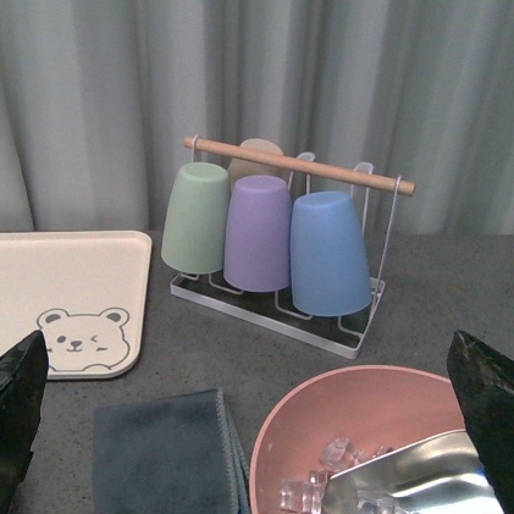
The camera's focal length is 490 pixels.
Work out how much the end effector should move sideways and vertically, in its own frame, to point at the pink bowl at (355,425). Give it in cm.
Go 11.4 cm right and 24.4 cm down.
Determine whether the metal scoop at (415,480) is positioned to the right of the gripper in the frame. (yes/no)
yes
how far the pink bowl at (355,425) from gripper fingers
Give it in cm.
Close to 32.0 cm.
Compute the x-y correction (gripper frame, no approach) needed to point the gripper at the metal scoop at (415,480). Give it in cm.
It's 13.5 cm right and 22.9 cm down.
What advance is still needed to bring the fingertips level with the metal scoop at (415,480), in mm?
117 mm forward.
